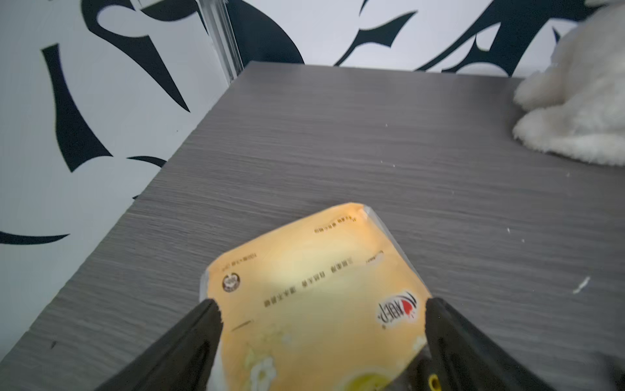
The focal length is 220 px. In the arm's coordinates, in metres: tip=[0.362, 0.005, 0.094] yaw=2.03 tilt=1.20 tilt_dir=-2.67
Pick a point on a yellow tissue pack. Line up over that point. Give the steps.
Yellow tissue pack: at (320, 294)
Spot straight below the gripper: (320, 330)
Error right in the image ≈ 0.000 m
Error up in the image ≈ 0.018 m
Image right, in the arm's axes = (cos(yaw), sin(yaw)) = (cos(2.03), sin(2.03)) = (-0.443, 0.896)
Image up, in the arm's axes = (-sin(yaw), cos(yaw)) = (-0.896, -0.443)
Move = error right * image right + error up * image up = 0.000 * (-0.443, 0.896) + 0.018 * (-0.896, -0.443) = (-0.016, -0.008) m
Goal = tip + move = (0.362, 0.005) + (-0.016, -0.008) = (0.346, -0.003) m
Distance to move = sqrt((-0.016)^2 + (-0.008)^2) = 0.018 m
Lined up to begin with (within 0.02 m)? 0.018 < 0.02, so yes
